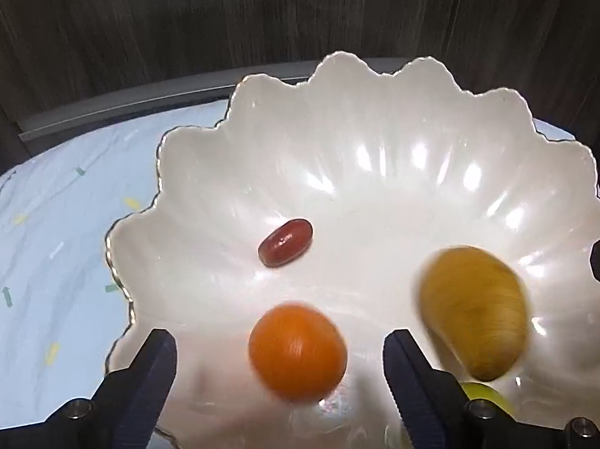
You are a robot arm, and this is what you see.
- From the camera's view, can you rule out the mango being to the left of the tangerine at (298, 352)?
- yes
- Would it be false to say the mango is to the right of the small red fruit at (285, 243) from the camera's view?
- no
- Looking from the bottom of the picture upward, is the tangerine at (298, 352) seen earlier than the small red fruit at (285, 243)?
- yes
